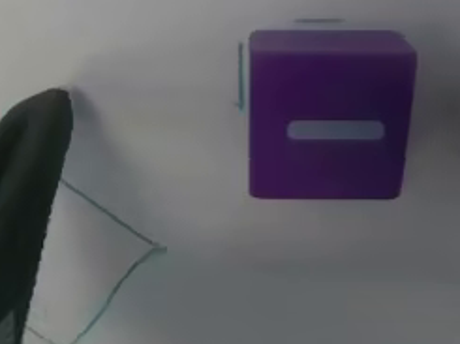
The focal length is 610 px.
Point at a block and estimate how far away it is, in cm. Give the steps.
Position in the image: (329, 76)
Edges: (250, 114), (410, 114)
Span in the image = 410 - 250 = 160 px
True span ~ 2.9 cm
Distance from the camera = focal length * true span / span in the image = 610 * 2.9 / 160 = 11.1 cm
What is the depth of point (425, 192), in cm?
13.5
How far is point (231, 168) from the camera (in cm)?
13.4
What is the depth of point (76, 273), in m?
0.147
